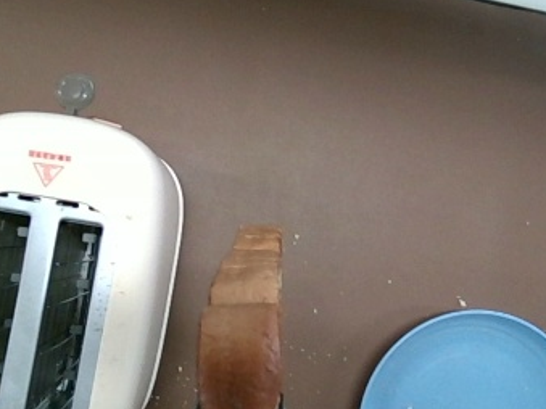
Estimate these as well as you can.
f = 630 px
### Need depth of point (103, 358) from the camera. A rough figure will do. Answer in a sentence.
The picture puts point (103, 358) at a depth of 35 centimeters.

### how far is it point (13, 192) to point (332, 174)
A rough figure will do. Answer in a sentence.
Measured point to point, point (13, 192) and point (332, 174) are 27 centimeters apart.

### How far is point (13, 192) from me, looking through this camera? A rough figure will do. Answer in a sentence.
The camera sees point (13, 192) at a depth of 36 centimeters.

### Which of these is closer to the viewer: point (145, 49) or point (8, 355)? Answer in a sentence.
Of point (8, 355) and point (145, 49), the one nearer the lens is point (8, 355).

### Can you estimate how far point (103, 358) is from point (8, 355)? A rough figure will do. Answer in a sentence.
Measured point to point, point (8, 355) and point (103, 358) are 5 centimeters apart.

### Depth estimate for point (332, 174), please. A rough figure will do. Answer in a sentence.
The camera is separated from point (332, 174) by 54 centimeters.

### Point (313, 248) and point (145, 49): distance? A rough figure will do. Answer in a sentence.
Going straight from point (313, 248) to point (145, 49) covers 22 centimeters.

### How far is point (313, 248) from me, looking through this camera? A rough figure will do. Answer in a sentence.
From where the picture was taken, point (313, 248) is about 53 centimeters away.

